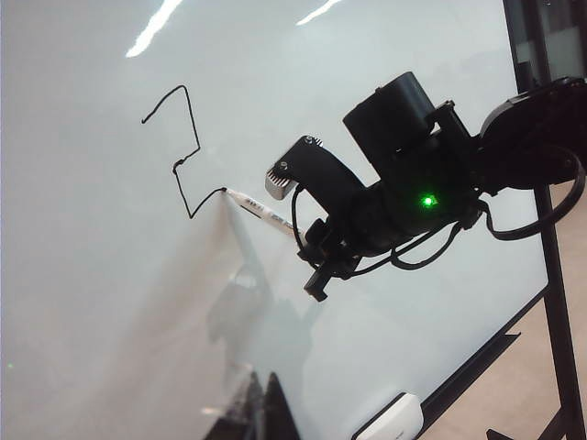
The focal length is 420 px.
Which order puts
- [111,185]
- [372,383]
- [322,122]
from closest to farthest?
[111,185] < [322,122] < [372,383]

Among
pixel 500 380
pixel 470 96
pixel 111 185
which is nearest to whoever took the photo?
pixel 111 185

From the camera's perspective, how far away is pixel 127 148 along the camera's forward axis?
42.1 cm

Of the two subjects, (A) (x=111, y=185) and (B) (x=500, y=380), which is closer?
(A) (x=111, y=185)

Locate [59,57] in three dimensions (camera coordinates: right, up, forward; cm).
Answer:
(-22.2, 15.0, 38.3)

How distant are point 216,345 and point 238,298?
0.06m

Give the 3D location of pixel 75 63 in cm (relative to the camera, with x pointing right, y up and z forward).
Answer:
(-21.1, 14.7, 39.1)

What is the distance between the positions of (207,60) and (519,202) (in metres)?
0.67

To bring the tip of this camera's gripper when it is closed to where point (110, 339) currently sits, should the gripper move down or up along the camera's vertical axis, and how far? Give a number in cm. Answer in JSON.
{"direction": "down", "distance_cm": 8.1}

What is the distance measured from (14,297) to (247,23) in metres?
0.37

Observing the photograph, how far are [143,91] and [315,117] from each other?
0.22 metres

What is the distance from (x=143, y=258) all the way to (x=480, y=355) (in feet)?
2.08

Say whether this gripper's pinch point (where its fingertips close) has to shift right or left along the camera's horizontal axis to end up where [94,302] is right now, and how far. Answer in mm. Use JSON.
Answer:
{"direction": "left", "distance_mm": 193}

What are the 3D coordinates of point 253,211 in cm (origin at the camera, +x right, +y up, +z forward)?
(-5.8, 1.2, 50.3)

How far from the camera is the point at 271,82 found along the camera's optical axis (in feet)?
1.67

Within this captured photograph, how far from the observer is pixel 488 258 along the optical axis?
78.6 centimetres

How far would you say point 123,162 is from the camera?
41.9cm

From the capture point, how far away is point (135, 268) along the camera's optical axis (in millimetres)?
430

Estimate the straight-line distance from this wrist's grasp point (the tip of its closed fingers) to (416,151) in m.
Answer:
0.24

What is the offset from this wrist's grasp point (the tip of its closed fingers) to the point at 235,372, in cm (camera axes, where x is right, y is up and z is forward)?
(-7.0, -14.3, 40.4)

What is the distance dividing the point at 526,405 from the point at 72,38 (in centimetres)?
169.0

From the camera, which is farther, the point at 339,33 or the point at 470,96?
the point at 470,96

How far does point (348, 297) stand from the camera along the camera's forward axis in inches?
23.39

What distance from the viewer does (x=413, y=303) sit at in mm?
674

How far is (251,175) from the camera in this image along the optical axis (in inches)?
19.69

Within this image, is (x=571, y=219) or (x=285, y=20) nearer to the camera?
(x=285, y=20)

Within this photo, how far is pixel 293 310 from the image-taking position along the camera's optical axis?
543 mm
